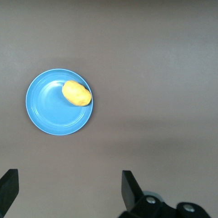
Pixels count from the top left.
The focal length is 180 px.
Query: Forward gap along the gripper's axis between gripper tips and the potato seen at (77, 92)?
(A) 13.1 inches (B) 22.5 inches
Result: A
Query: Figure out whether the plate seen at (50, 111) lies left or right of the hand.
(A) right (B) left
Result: B
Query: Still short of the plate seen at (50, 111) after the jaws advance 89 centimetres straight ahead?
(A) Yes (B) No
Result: B
